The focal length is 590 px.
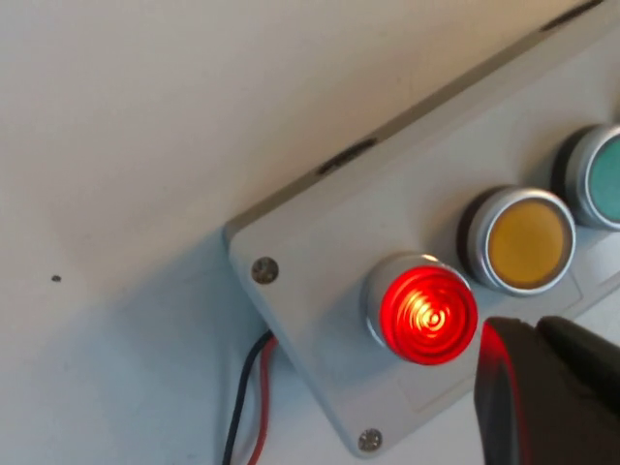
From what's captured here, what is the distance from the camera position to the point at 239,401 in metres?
0.214

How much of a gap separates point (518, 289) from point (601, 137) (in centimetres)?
4.3

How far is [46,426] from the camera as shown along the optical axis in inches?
8.01

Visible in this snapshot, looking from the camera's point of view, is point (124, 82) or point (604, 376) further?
point (124, 82)

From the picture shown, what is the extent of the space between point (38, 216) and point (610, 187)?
0.559 ft

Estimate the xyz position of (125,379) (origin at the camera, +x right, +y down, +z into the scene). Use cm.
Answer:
(-6.2, 4.9, 20.6)

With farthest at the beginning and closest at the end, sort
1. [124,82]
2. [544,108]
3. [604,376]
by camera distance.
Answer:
[124,82] > [544,108] > [604,376]

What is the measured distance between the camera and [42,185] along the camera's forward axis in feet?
0.634

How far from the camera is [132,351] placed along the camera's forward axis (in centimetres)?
20.6

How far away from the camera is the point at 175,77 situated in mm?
198

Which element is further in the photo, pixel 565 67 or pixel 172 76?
pixel 172 76

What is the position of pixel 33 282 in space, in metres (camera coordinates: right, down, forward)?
(-0.090, 0.014, 0.196)

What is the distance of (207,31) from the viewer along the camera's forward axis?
0.198 m

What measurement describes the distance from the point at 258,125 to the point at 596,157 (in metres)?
0.107

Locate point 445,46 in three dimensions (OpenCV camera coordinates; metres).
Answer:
(0.051, -0.070, 0.215)

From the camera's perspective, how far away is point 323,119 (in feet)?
0.686

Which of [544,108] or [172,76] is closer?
[544,108]

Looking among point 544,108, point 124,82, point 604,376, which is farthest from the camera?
point 124,82

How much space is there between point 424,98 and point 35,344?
0.161 meters

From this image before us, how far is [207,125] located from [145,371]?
0.089m

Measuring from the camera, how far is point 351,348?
0.148 m

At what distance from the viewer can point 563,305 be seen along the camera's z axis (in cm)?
16.3

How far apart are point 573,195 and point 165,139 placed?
0.128 meters
